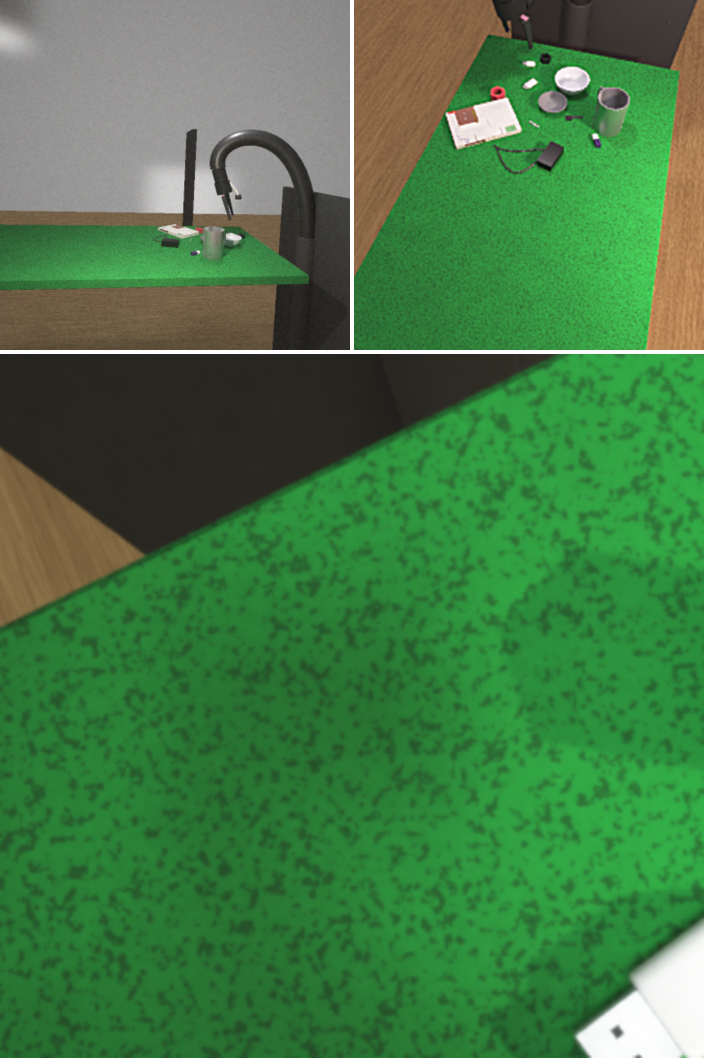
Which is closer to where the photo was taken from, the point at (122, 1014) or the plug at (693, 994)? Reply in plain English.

From the camera's viewpoint, the closer of the point at (122, 1014) and the plug at (693, 994) is the plug at (693, 994).

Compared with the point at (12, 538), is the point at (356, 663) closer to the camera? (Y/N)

Y

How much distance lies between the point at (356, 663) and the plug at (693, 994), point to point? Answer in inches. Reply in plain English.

The distance of the point at (356, 663) from the plug at (693, 994) is about 3.0 inches.

